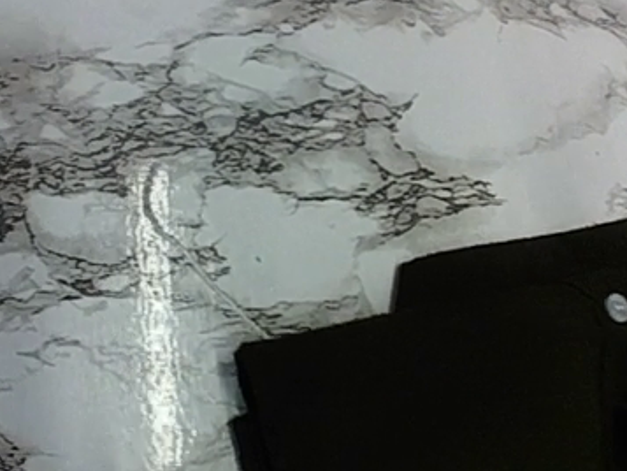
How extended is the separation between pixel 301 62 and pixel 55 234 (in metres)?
0.112

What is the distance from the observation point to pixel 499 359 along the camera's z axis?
0.198 m

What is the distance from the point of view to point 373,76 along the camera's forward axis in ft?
0.772

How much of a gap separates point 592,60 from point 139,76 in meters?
0.244

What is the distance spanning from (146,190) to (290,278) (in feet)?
0.186

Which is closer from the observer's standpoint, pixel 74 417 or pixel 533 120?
pixel 74 417

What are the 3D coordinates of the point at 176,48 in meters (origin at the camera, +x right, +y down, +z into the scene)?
(-0.051, -0.068, 0.206)

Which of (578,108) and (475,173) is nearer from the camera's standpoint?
(475,173)

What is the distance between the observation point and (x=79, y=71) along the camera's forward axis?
7.49 inches

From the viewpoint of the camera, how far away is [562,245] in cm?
24.4

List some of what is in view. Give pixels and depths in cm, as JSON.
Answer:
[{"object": "shirt", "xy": [499, 429], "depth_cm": 19.1}]

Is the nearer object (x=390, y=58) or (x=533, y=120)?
(x=390, y=58)

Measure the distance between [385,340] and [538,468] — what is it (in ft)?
0.242

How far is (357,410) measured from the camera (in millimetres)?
182

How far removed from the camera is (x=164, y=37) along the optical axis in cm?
20.5

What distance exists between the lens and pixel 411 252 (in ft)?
0.726

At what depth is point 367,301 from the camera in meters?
0.209

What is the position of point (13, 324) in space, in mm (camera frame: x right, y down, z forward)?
(-92, 26, 164)
